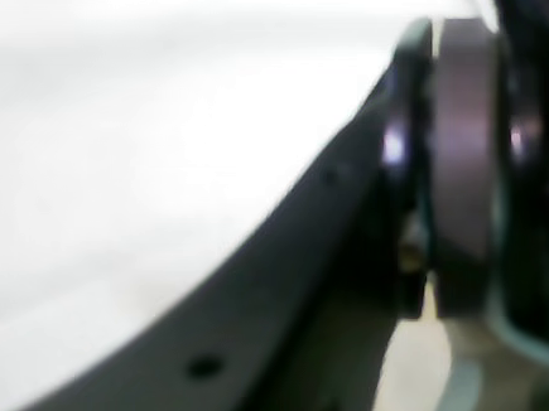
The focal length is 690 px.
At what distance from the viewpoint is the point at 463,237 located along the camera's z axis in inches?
3.59

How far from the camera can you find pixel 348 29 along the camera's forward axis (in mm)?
132

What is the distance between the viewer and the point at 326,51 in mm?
136

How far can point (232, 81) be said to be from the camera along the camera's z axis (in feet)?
0.499

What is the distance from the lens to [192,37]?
0.511ft

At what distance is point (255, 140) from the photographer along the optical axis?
5.94 inches

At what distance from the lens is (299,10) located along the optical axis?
0.452ft

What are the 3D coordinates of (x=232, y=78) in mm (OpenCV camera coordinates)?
(-8, -27, 152)

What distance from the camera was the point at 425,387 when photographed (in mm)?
122

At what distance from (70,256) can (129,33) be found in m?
0.059

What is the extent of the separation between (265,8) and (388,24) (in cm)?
2.8

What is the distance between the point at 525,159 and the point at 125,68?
0.358 feet

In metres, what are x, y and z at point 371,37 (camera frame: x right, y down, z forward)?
(0.018, -0.032, 0.129)

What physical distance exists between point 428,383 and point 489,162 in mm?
51

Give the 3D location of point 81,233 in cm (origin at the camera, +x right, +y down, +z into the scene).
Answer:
(-4.4, 0.6, 18.9)

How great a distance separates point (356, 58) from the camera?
0.432ft

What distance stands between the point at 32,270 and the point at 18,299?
11 millimetres
